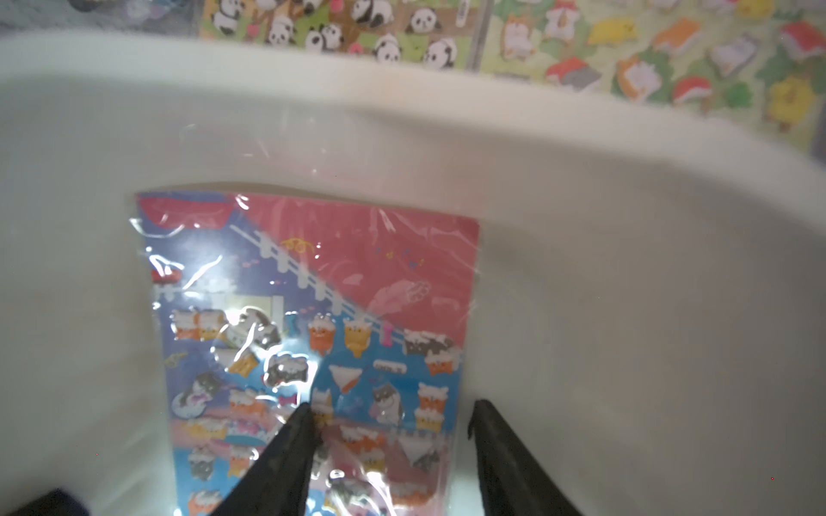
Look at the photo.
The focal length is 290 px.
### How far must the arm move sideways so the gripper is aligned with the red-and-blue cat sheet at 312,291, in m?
0.028 m left.

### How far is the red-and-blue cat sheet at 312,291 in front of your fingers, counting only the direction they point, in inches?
Around 0.7 in.

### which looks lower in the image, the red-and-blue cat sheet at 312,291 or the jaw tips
The jaw tips.

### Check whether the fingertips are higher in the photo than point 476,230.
No.

